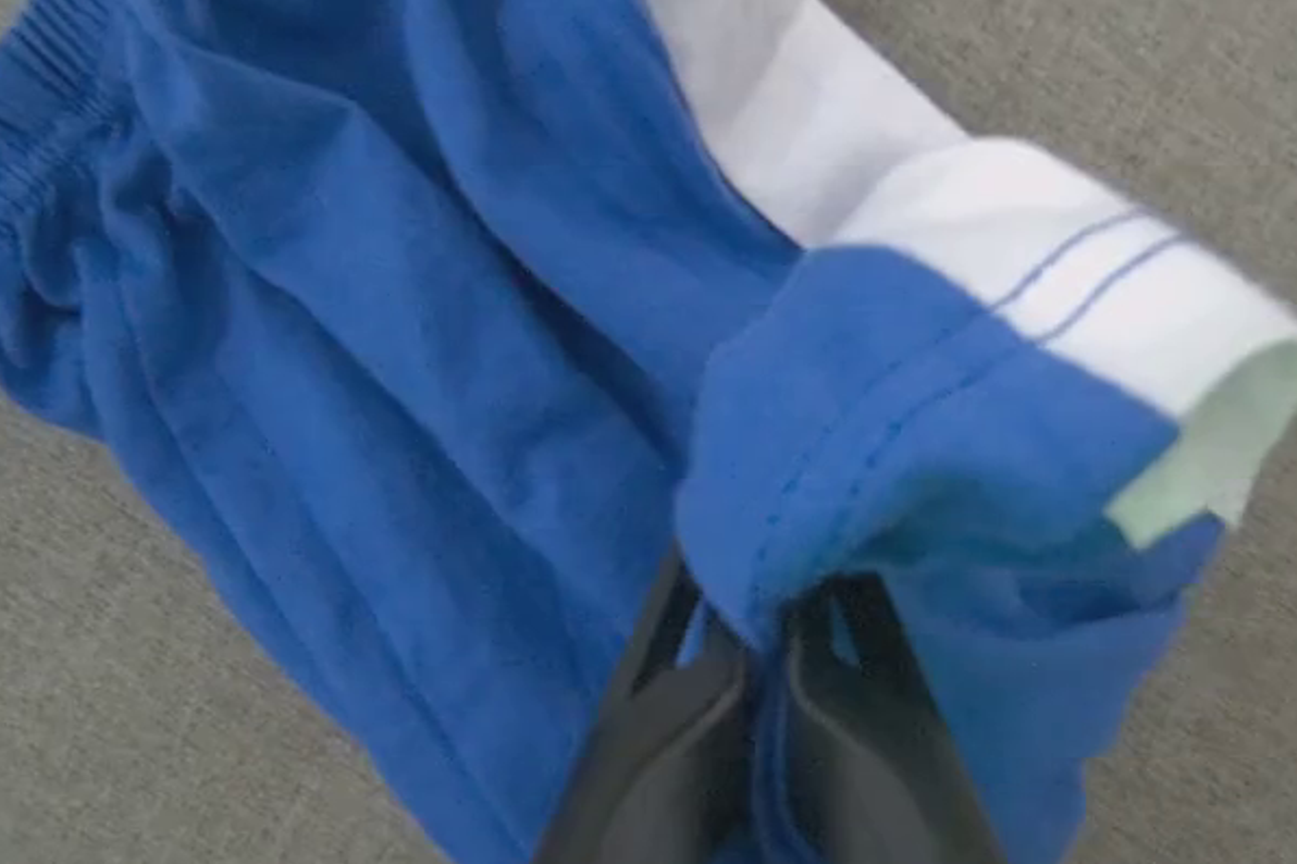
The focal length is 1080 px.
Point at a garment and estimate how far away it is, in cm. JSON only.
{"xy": [360, 264], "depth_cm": 15.2}
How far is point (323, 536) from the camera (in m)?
0.168
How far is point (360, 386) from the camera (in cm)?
16.5
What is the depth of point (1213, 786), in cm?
18.9
